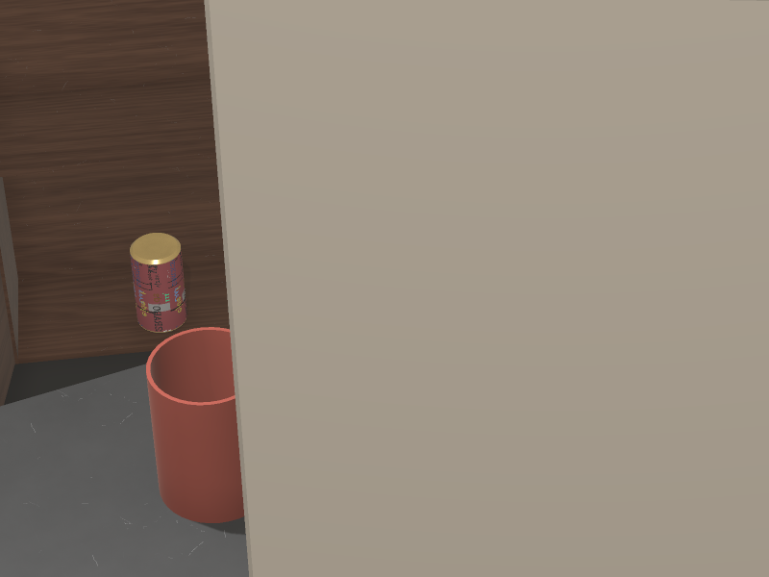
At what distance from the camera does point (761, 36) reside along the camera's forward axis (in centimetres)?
91.6

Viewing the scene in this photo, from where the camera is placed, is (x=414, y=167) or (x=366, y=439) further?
(x=366, y=439)

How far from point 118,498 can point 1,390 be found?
3.955 ft

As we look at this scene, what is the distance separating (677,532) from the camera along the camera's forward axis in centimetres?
110.1

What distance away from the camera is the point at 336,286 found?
1.014m

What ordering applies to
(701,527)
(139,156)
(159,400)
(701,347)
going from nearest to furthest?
(701,347)
(701,527)
(159,400)
(139,156)

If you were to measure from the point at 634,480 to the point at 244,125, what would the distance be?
0.277 m

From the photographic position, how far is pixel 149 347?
285.4cm

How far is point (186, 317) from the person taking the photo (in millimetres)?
2897

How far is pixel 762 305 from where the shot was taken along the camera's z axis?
1006 mm

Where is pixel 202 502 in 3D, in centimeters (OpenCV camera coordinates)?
(-13.0, 15.3, 155.6)

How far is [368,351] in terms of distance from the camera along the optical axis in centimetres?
103.8

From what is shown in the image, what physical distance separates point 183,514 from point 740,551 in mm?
569

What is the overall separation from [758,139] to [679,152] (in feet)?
0.114

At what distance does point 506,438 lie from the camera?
42.04 inches

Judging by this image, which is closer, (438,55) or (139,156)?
(438,55)

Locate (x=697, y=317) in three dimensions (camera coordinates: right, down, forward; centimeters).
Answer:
(14.6, 1.4, 101.3)

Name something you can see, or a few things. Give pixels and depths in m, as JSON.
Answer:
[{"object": "mug", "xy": [196, 428], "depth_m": 1.511}]
